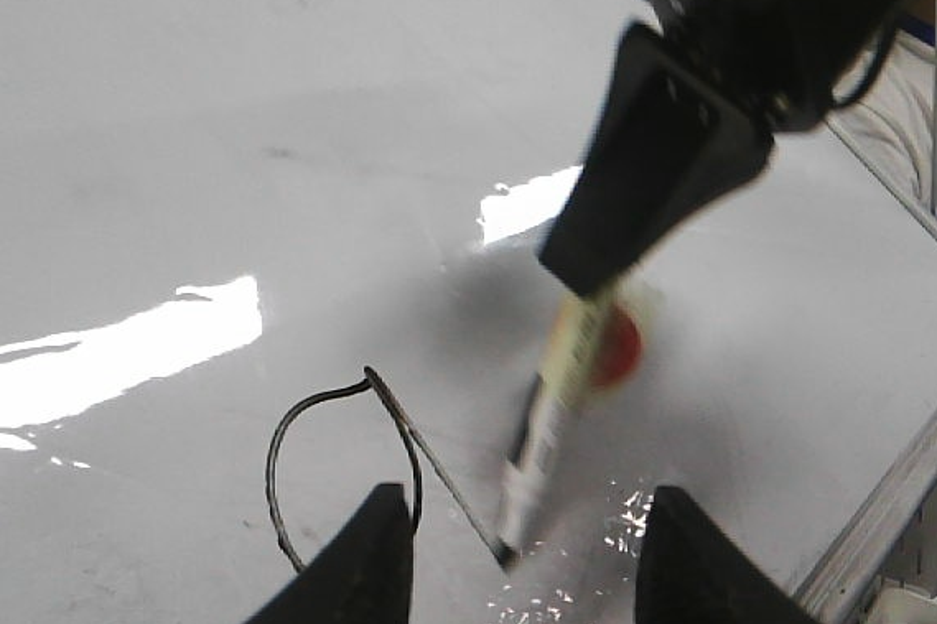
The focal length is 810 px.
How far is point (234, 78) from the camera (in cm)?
30.7
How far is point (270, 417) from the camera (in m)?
0.241
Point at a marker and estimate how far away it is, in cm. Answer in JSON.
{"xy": [564, 377], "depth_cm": 26.1}
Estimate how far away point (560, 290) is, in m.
0.331
